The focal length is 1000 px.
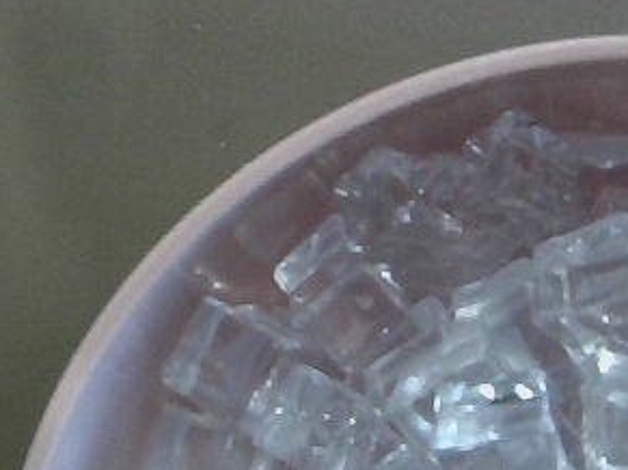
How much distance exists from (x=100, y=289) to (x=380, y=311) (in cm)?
8.5

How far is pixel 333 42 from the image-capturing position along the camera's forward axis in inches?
9.66

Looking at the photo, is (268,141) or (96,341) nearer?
(96,341)

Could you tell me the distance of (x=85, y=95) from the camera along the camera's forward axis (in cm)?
25.0

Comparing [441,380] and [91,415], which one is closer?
[91,415]

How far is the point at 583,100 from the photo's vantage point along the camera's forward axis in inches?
7.21

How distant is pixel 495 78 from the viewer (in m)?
0.150

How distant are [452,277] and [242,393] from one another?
0.049 metres

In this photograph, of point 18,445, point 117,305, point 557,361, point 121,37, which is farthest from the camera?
point 18,445

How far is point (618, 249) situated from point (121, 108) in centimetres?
12.6

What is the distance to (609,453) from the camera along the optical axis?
0.640 feet

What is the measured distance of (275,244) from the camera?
20.8 centimetres

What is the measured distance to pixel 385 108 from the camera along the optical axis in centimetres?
15.0

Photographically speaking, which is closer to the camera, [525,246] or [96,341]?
[96,341]

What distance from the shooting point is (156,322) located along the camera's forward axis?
18.3cm

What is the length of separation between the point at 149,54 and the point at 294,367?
0.092 m

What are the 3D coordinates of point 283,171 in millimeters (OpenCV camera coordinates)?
(-5, -10, 153)

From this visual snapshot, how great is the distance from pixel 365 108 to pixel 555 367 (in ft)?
0.249

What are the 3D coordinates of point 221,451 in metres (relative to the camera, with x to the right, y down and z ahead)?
(-0.019, 0.045, 0.209)

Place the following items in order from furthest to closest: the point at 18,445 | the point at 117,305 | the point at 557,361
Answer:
the point at 18,445 → the point at 557,361 → the point at 117,305

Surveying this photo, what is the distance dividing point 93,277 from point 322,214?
8.0 centimetres

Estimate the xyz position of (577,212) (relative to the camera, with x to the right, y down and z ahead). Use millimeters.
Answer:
(53, -5, 202)

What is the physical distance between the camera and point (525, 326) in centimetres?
20.0
